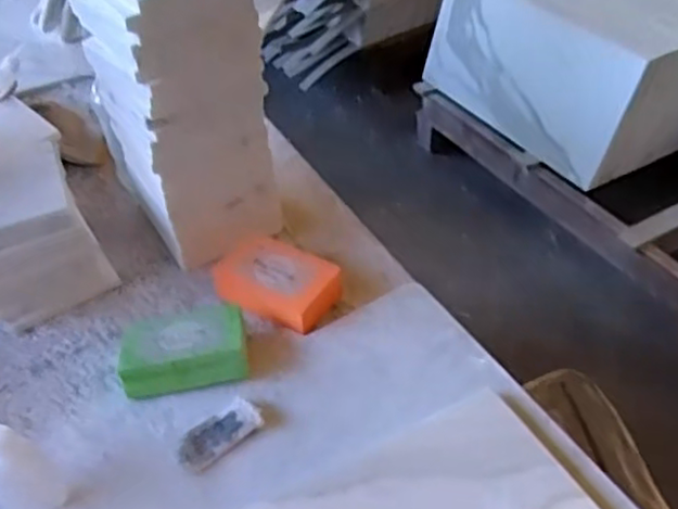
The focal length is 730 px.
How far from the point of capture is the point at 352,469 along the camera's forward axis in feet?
1.57

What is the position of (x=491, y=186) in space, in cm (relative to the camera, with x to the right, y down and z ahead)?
(41.5, -18.5, 204.0)

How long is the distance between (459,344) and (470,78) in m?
1.50

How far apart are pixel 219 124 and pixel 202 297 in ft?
0.50

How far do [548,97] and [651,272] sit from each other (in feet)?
1.56

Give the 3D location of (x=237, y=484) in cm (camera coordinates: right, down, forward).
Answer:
(-6.8, 15.3, 47.4)

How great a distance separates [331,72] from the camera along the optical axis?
7.605 ft

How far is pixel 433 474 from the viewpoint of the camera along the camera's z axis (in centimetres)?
47.3

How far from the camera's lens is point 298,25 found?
2.20 m

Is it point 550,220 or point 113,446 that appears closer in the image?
point 113,446

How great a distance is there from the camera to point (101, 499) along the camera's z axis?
47.3 cm

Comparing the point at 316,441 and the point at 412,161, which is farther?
the point at 412,161

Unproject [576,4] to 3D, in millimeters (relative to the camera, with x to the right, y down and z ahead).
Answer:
(536, -566, 1728)

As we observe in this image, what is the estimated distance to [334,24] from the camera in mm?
2241

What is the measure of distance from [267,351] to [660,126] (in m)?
1.47

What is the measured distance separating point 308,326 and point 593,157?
1.30 metres

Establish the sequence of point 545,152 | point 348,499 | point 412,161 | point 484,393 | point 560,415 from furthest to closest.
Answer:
point 412,161
point 545,152
point 560,415
point 484,393
point 348,499

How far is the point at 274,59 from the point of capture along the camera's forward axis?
223.8 centimetres

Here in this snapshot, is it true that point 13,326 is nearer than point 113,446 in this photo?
No

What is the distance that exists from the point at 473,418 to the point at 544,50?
1.45 metres

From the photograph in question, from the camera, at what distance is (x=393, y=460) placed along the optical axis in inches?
19.01

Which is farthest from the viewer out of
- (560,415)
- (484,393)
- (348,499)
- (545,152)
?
(545,152)

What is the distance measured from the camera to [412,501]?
18.07 inches
